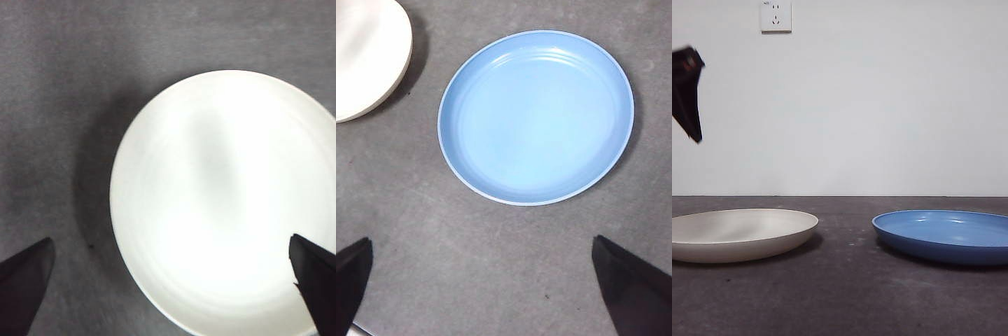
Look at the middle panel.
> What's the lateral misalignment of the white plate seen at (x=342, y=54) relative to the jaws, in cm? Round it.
Left by 19 centimeters
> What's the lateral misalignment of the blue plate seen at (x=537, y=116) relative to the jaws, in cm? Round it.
Right by 6 centimeters
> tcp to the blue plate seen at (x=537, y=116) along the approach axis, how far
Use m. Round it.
~0.27 meters
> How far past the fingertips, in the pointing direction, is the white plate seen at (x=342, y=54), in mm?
~399 millimeters
